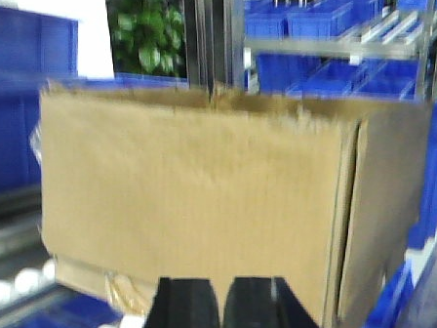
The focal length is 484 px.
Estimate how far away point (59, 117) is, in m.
0.447
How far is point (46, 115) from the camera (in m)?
0.457
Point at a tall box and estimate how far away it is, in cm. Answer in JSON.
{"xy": [203, 192], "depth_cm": 37.3}
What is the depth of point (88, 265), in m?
0.466
